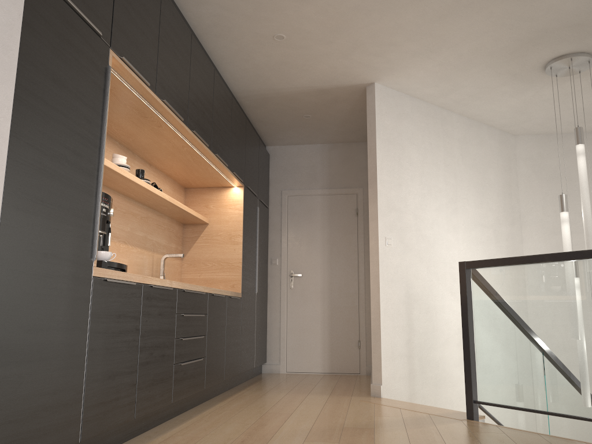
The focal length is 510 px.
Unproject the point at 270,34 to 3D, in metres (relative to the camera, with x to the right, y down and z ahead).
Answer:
(-0.19, -1.39, 3.82)

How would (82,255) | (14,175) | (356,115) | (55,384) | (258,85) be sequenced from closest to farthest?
1. (14,175)
2. (55,384)
3. (82,255)
4. (258,85)
5. (356,115)

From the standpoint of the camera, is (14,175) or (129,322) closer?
(14,175)

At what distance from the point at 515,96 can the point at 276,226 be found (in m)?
2.92

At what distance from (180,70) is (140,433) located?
2223 mm

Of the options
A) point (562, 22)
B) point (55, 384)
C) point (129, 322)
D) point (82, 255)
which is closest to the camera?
point (55, 384)

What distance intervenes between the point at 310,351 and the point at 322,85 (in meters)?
2.94

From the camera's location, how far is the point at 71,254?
6.91 feet

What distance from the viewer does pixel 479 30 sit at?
3752 millimetres

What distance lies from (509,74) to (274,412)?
338 centimetres

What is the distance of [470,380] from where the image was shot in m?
3.26

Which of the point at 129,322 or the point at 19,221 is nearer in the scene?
the point at 19,221

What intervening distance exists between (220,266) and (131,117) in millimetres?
1976

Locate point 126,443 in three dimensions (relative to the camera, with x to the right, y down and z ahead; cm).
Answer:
(-85, 112, 259)

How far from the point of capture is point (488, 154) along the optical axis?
552 centimetres

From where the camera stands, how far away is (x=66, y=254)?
207 cm

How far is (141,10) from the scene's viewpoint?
2802mm

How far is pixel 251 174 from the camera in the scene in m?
5.30

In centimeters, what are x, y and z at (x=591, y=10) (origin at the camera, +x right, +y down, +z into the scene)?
(201, -144, 349)

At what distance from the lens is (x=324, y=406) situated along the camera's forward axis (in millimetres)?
3704

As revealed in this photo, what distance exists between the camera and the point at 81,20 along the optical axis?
2.22 meters

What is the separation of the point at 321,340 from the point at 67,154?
4236 mm

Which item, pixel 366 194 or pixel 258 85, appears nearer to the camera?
pixel 258 85
